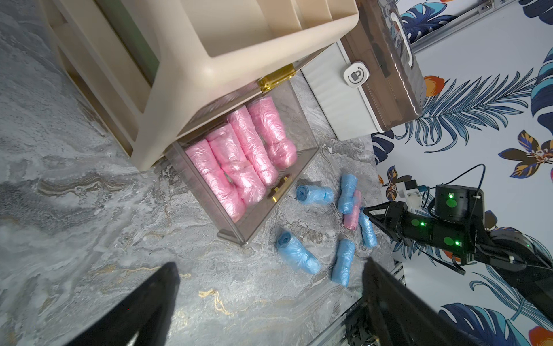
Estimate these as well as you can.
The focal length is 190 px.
How does the beige organizer @ (164, 64) compare with the blue roll @ (298, 257) in distance from the camera? Answer closer or farther. Closer.
Judging by the photo, is the beige organizer @ (164, 64) more to the left or more to the right than the blue roll @ (298, 257)? Left.
To put the pink roll @ (200, 154) where the blue roll @ (298, 257) is, should it go right or left in the photo? Right.
Which is it for the pink roll @ (200, 154) to reach the blue roll @ (298, 257): farther from the camera, or closer to it? Farther.
Down or up — which way should the gripper shift in the frame to retreat from the beige organizer @ (164, 64)? Down.
Vertically in the frame, which direction is the blue roll @ (298, 257) from the pink roll @ (200, 154): down or up? Down.
